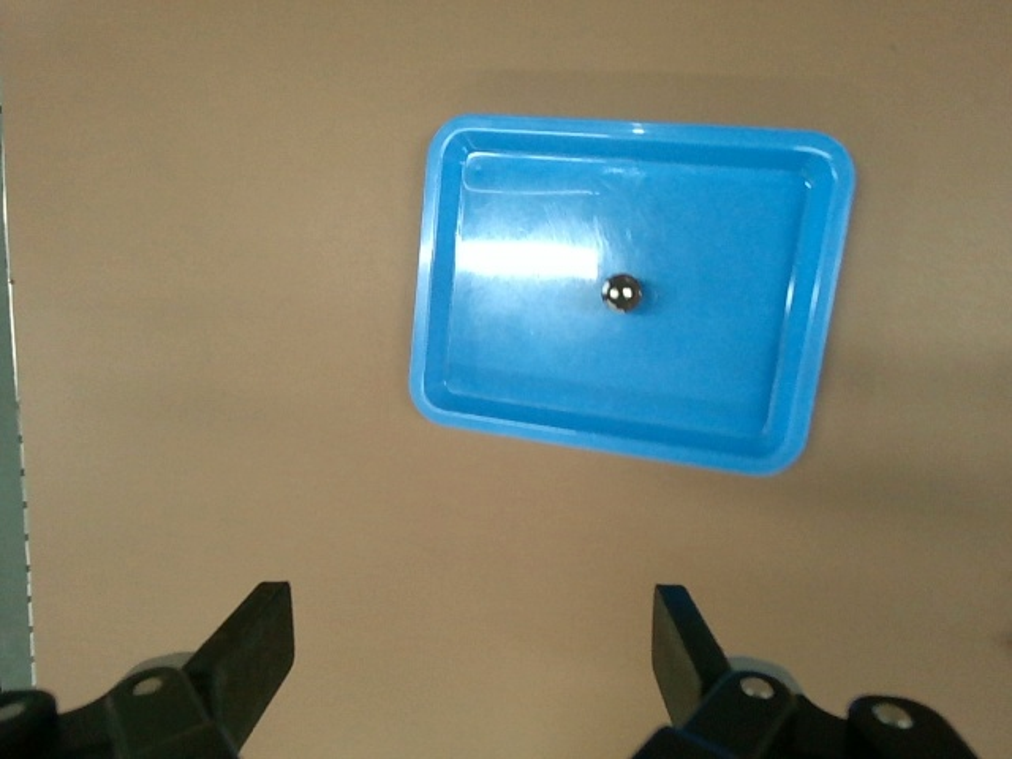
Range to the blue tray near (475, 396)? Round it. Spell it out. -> fifty-seven centimetres
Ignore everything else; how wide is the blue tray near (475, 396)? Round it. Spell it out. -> thirty-four centimetres
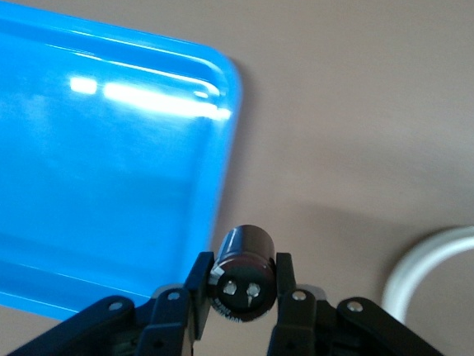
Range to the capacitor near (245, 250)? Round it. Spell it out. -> fourteen centimetres
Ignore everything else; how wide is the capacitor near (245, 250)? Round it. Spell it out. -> three centimetres
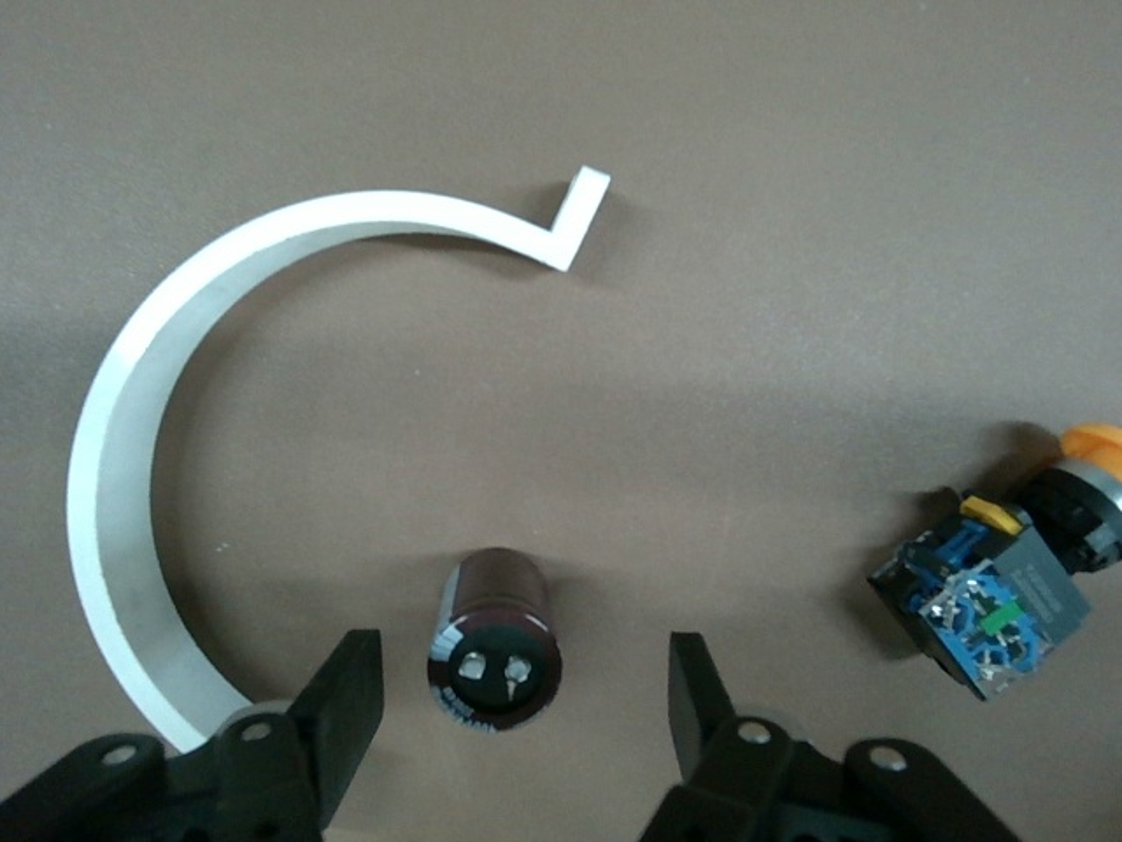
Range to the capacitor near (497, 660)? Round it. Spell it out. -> fifteen centimetres
